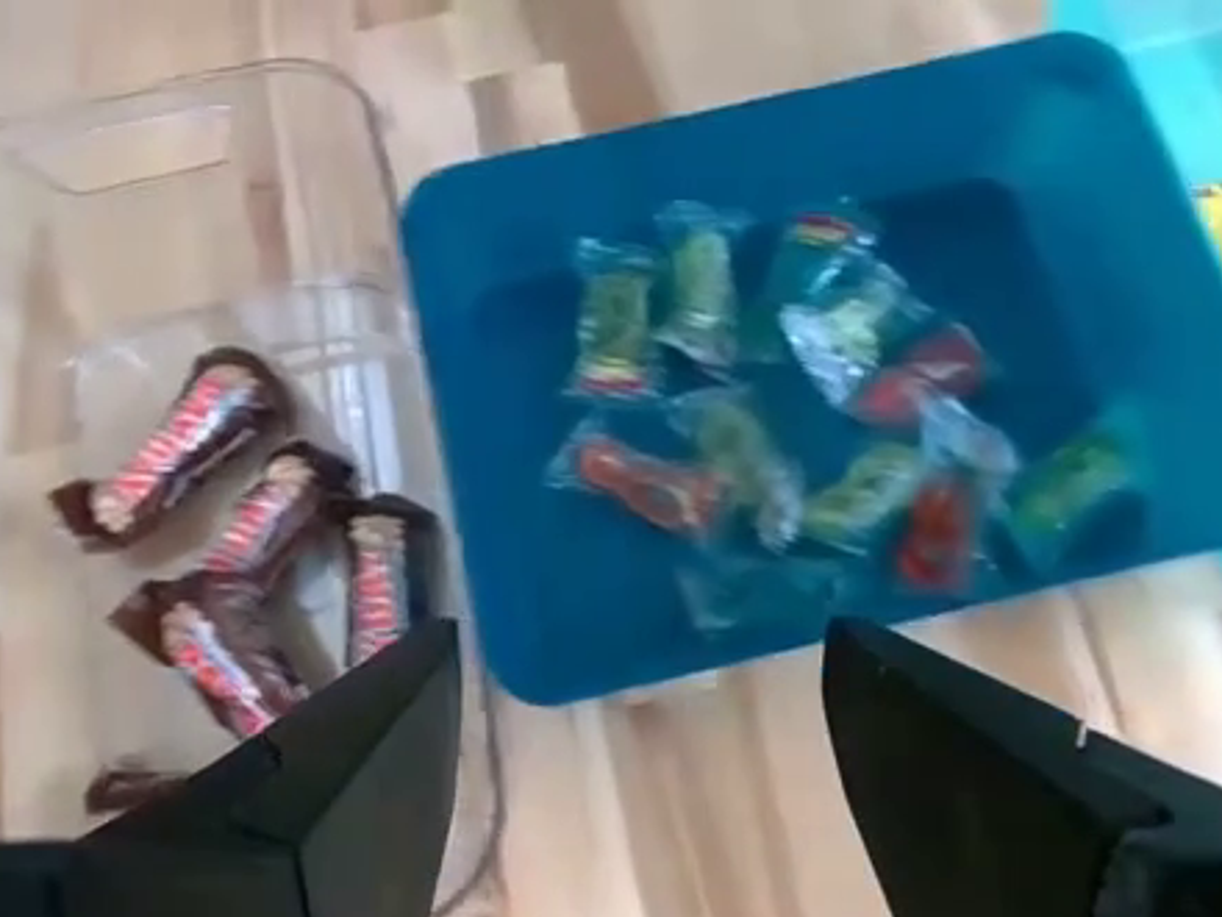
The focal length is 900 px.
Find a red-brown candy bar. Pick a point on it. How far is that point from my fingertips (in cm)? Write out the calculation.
Where the fingertips would meet: at (657, 654), depth ~ 10.9 cm
Red-brown candy bar: at (234, 401), depth ~ 33.5 cm
Forward = object depth - fingertip depth = 33.5 - 10.9 = 22.6 cm
Right of the fingertips ~ -13.5 cm
Down from the fingertips ~ -5.5 cm
Straight-line distance = sqrt(forward**2 + right**2 + down**2) = sqrt(22.6**2 + (-13.5)**2 + (-5.5)**2) = 26.9 cm
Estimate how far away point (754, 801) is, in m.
0.313
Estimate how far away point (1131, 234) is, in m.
0.315
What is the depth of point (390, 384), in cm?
36.2
